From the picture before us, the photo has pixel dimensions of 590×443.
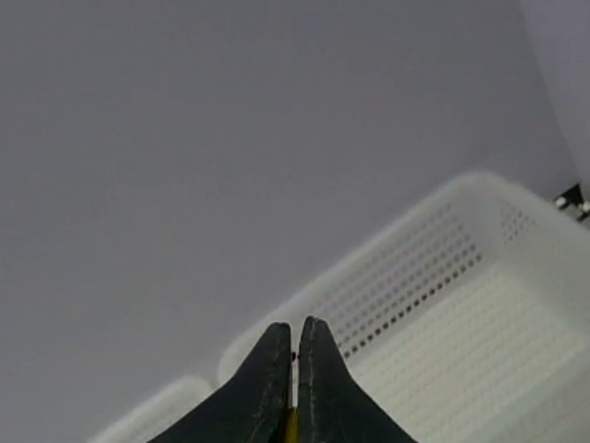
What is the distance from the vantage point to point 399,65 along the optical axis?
0.598 m

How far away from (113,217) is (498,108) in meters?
0.383

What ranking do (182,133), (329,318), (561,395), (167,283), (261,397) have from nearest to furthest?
(261,397) < (561,395) < (182,133) < (167,283) < (329,318)

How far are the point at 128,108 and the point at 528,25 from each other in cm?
37.3

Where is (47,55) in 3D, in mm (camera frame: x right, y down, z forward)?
(-185, -124, 502)

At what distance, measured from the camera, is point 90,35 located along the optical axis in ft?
1.659

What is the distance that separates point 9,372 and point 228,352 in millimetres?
206

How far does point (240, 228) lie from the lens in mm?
622

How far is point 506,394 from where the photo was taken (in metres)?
0.578

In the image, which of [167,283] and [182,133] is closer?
[182,133]

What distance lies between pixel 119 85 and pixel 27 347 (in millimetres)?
261

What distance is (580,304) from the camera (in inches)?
22.82

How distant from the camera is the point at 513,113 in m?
0.656

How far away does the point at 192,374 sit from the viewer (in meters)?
0.681

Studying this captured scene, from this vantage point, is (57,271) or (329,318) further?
(329,318)

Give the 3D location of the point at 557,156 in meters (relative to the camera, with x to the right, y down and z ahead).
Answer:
(0.284, -0.070, 0.698)

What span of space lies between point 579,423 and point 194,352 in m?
0.372

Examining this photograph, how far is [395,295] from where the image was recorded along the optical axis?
68.3 centimetres

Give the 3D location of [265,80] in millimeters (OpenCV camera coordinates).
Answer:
(-25, -120, 565)

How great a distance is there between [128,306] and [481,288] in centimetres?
36.0

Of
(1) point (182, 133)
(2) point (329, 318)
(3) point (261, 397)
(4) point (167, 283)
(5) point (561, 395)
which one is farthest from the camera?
(2) point (329, 318)

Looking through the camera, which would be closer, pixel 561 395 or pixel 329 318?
pixel 561 395

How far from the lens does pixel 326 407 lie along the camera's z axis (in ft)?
0.304
